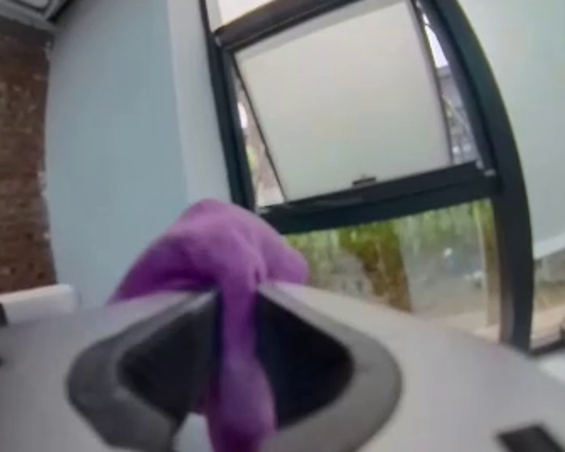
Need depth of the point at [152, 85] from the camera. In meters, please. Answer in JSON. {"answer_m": 0.681}
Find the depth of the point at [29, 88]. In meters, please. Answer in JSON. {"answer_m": 0.876}
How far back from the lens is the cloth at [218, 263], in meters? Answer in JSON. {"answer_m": 0.103}
